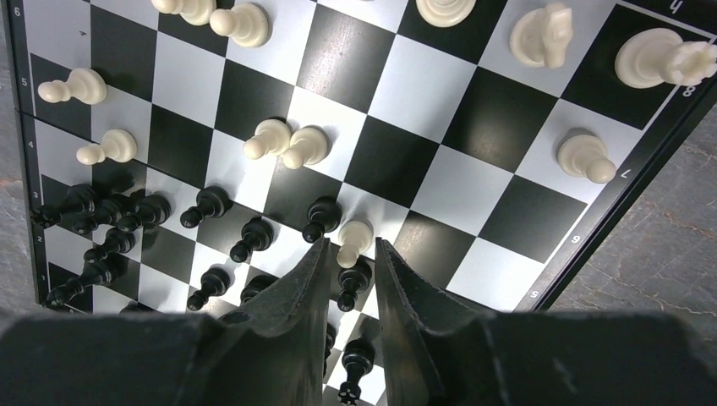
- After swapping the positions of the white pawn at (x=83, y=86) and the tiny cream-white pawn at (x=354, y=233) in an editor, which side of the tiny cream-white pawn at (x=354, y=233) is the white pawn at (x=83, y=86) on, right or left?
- Right
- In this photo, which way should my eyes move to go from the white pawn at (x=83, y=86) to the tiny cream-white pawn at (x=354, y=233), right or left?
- Right
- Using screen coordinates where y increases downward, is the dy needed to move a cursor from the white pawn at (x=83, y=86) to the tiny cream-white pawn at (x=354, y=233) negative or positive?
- Positive
